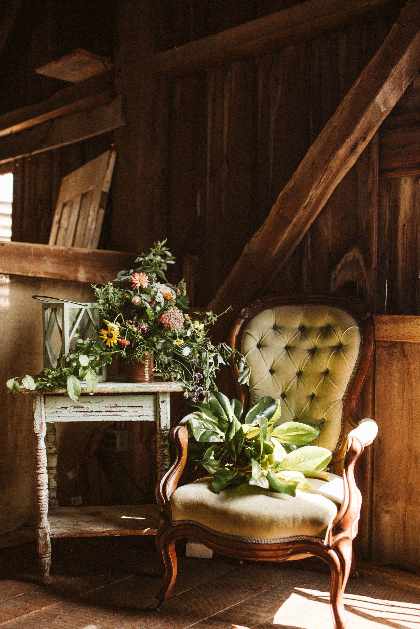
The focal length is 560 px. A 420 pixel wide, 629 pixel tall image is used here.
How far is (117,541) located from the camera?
2.57 metres

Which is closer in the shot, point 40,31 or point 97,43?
point 97,43

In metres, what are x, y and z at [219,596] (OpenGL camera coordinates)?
(0.04, -1.05, -2.05)

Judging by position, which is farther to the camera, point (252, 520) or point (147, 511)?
point (147, 511)

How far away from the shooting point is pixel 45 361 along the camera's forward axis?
2.30 metres

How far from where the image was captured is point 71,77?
10.9 feet

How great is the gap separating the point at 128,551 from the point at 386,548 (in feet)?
3.65

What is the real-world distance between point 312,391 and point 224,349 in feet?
1.43

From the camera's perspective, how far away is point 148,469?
2950 millimetres

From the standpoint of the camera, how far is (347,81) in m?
2.39

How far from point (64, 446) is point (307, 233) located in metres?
1.65

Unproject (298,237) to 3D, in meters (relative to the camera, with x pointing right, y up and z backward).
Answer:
(0.40, 0.35, -2.51)

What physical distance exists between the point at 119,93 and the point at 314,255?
145 centimetres

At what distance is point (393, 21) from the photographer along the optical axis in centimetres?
226

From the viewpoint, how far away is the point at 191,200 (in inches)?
116

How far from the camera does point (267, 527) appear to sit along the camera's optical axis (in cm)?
170

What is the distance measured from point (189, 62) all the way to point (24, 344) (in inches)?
63.2

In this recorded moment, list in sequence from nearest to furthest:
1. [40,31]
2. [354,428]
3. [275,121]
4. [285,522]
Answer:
[285,522], [354,428], [275,121], [40,31]

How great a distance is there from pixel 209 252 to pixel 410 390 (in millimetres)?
1212

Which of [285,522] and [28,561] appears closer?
[285,522]

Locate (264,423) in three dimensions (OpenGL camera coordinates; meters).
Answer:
(0.18, -0.37, -1.88)

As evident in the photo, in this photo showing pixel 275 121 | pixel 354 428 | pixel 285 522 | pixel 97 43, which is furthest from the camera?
pixel 97 43

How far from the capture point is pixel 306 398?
224cm
